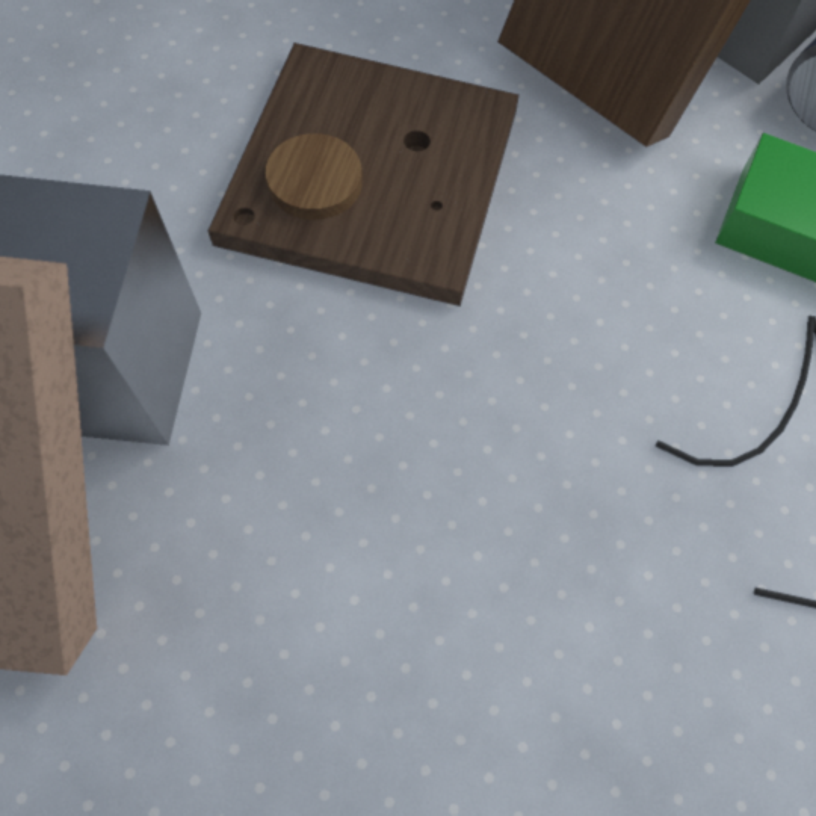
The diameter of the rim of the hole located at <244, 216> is 10mm.
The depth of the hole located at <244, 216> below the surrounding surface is 5mm.
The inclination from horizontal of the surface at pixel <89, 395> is 90 deg.
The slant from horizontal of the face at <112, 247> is 0 deg.
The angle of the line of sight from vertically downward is 24 deg.
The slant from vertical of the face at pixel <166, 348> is 0 deg.
